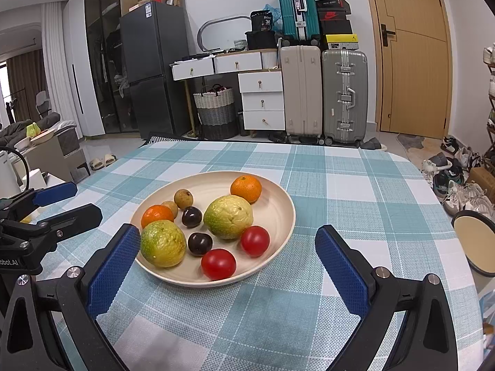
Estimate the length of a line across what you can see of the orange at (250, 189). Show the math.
Real span ≈ 3.8 cm
Opposite edges: (234, 181), (260, 194)
Span in the image = √((260 − 234)² + (194 − 181)²) = 29 px
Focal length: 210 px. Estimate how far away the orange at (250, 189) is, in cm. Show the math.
Distance = focal length × real span ÷ span in the image = 210 × 3.8 ÷ 29 = 27.5 cm
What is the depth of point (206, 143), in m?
0.536
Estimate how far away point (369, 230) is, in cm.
20.4
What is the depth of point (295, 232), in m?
0.230
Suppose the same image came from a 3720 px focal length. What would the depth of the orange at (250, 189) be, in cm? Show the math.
Distance = focal length × real span ÷ span in the image = 3720 × 3.8 ÷ 29 = 487.4 cm
